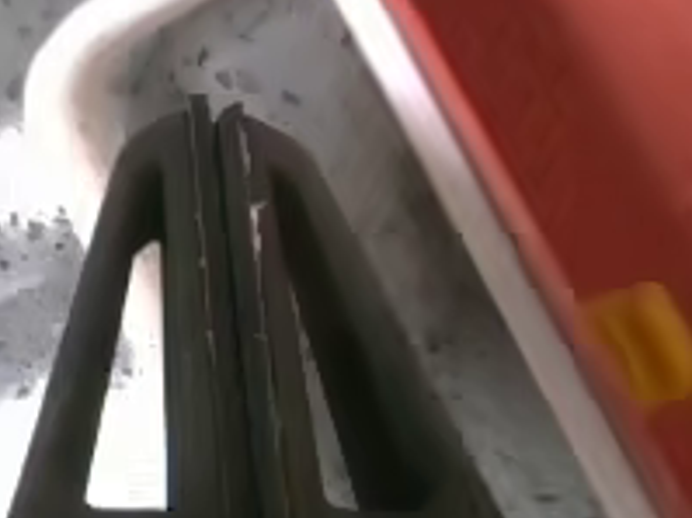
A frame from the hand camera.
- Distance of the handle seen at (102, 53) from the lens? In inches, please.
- Maybe 7.2 in.
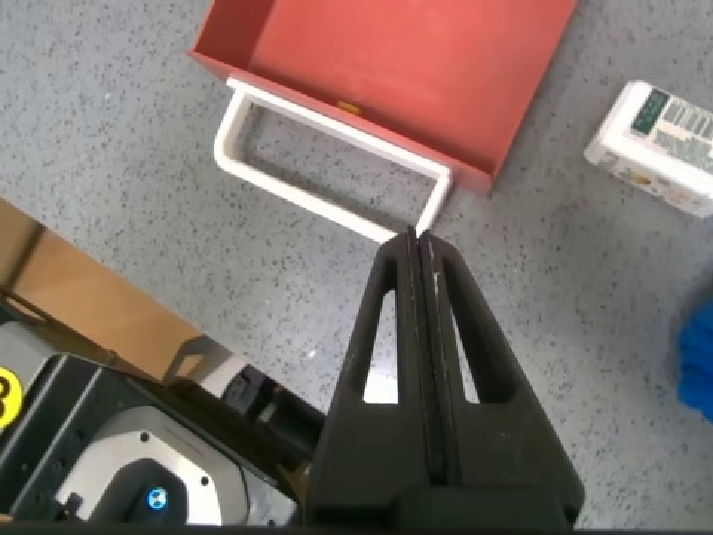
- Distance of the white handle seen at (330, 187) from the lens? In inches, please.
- Maybe 13.3 in.
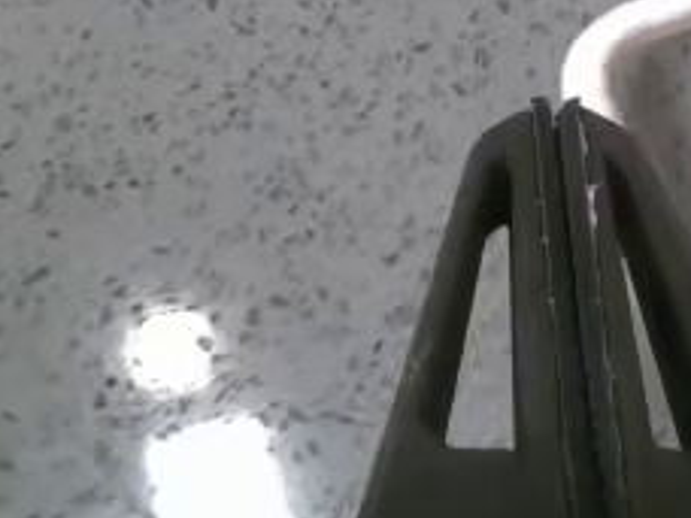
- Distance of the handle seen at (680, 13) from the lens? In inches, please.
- Maybe 7.4 in.
